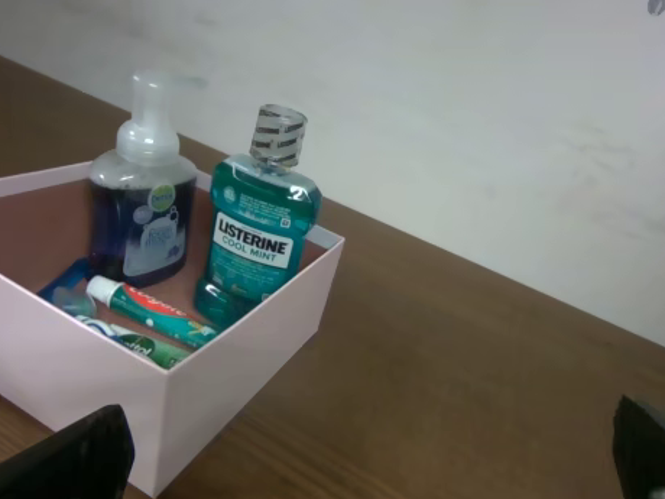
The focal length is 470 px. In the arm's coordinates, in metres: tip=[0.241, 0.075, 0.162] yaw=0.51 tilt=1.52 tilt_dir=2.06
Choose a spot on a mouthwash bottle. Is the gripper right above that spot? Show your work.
Mouthwash bottle: at (265, 195)
Where the gripper would land: below the image
Offset right in the image ≈ -0.049 m
Offset up in the image ≈ 0.226 m
Image right, in the arm's axes = (cos(yaw), sin(yaw)) = (cos(0.51), sin(0.51)) = (0.873, 0.488)
Image up, in the arm's axes = (-sin(yaw), cos(yaw)) = (-0.488, 0.873)
Move = offset right × image right + offset up × image up = -0.049 × (0.873, 0.488) + 0.226 × (-0.488, 0.873) = (-0.153, 0.173) m
Goal = tip + move = (0.241, 0.075) + (-0.153, 0.173) = (0.088, 0.248) m
Distance to move = √((-0.153)² + 0.173²) = 0.231 m
Lined up (within 0.02 m)? 0.231 ≥ 0.02, so no
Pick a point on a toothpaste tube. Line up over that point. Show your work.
Toothpaste tube: at (120, 297)
Where the gripper would land: below the image
Offset right in the image ≈ -0.136 m
Offset up in the image ≈ 0.224 m
Image right, in the arm's axes = (cos(yaw), sin(yaw)) = (cos(0.51), sin(0.51)) = (0.873, 0.488)
Image up, in the arm's axes = (-sin(yaw), cos(yaw)) = (-0.488, 0.873)
Move = offset right × image right + offset up × image up = -0.136 × (0.873, 0.488) + 0.224 × (-0.488, 0.873) = (-0.228, 0.129) m
Goal = tip + move = (0.241, 0.075) + (-0.228, 0.129) = (0.013, 0.204) m
Distance to move = √((-0.228)² + 0.129²) = 0.262 m
Lined up before moving (within 0.02 m)? 0.262 ≥ 0.02, so no
